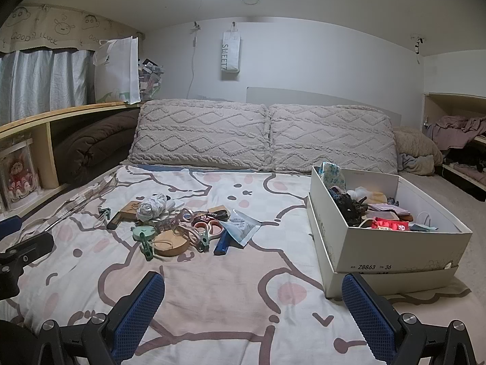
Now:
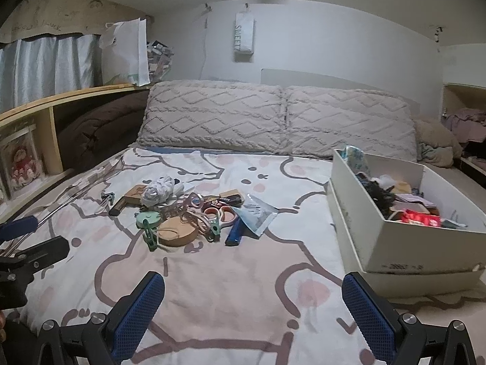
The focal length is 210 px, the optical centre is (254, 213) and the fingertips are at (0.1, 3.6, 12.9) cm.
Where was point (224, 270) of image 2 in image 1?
[213, 275]
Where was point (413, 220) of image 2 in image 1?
[382, 226]
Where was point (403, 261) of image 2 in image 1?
[372, 262]
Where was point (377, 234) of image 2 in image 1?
[343, 240]
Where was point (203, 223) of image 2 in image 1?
[194, 236]
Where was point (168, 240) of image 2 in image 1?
[163, 251]
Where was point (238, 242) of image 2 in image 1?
[225, 251]
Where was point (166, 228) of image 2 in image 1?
[160, 240]
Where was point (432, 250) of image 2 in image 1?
[398, 251]
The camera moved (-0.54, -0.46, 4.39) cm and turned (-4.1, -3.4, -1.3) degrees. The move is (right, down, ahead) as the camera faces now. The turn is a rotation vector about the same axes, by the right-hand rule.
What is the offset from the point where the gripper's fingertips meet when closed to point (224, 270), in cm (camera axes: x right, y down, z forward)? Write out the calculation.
In image 1: (213, 275)
Lens distortion: too large to triangulate
Depth: about 27.1 cm
Right of the camera: about -4.0 cm
Down from the camera: about 7.5 cm
From the fingertips = (right, down, depth) - fingertips = (-4.0, 7.5, 27.1) - (0.1, 3.6, 12.9) = (-4.1, 3.9, 14.2) cm
Would the fingertips close on that exact spot? no
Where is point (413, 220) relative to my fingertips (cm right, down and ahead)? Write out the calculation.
In image 1: (382, 226)
Lens distortion: too large to triangulate
Depth: about 24.2 cm
Right of the camera: about 23.1 cm
Down from the camera: about 1.0 cm
From the fingertips = (right, down, depth) - fingertips = (23.1, 1.0, 24.2) - (0.1, 3.6, 12.9) = (23.0, -2.6, 11.3) cm
Would the fingertips close on that exact spot? no
